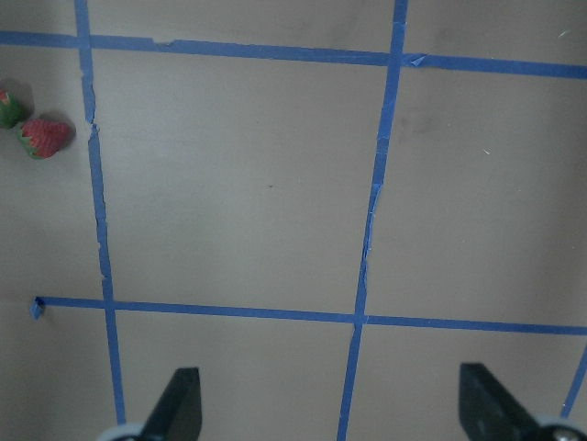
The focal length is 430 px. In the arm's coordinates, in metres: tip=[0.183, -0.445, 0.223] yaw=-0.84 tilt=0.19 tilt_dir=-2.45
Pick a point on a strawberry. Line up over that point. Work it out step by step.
Strawberry: at (43, 137)
Going straight down, the gripper lands at: (311, 212)
Error right in the picture ≈ -0.213 m
Error up in the picture ≈ 0.074 m
Picture right, in the arm's axes = (cos(yaw), sin(yaw)) = (cos(-0.84), sin(-0.84)) = (0.667, -0.745)
Picture up, in the arm's axes = (-sin(yaw), cos(yaw)) = (0.745, 0.667)
Move = error right × picture right + error up × picture up = -0.213 × (0.667, -0.745) + 0.074 × (0.745, 0.667) = (-0.087, 0.208) m
Target = tip + move = (0.183, -0.445) + (-0.087, 0.208) = (0.096, -0.237) m
Length of the move = √((-0.087)² + 0.208²) = 0.225 m
Already lined up (within 0.02 m)? 0.225 ≥ 0.02, so no
